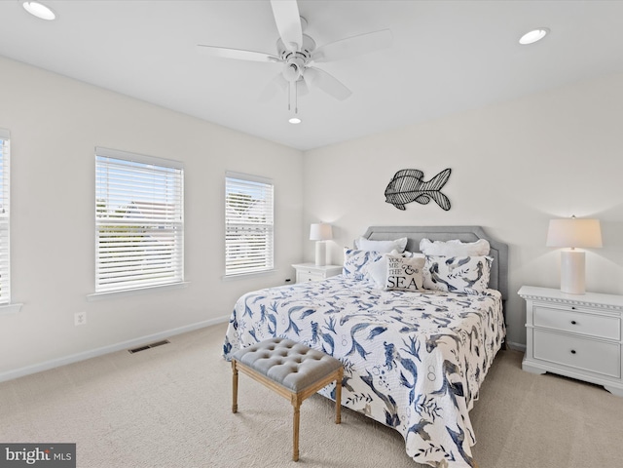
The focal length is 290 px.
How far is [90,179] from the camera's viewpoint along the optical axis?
9.24 feet

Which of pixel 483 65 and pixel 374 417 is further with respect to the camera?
pixel 483 65

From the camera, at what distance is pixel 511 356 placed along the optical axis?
115 inches

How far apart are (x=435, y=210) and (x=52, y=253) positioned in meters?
4.01

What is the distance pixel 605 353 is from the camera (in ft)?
7.53

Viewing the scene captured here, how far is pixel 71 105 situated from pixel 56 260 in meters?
1.43

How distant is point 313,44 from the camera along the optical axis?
2014mm

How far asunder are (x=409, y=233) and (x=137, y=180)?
3241 mm

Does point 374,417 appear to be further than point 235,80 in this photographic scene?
No

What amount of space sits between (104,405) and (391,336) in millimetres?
2089

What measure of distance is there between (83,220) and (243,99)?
197 cm

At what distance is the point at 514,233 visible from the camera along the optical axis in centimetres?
309

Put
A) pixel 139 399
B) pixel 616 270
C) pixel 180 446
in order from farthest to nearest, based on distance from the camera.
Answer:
pixel 616 270
pixel 139 399
pixel 180 446

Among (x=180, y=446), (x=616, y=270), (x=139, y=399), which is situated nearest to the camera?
(x=180, y=446)

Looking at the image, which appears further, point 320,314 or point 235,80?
point 235,80

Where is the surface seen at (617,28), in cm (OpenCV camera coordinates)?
(209, -140, 199)

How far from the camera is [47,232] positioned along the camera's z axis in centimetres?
258

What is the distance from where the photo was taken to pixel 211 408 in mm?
2074

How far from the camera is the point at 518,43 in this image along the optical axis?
2129 millimetres

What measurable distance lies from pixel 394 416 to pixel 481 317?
1.05 metres

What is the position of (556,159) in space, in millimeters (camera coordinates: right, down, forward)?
(2401, -730, 2861)

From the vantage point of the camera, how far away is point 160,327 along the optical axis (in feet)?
10.9

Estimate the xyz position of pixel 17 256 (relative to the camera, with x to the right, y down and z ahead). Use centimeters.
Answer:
(-246, 19, 243)
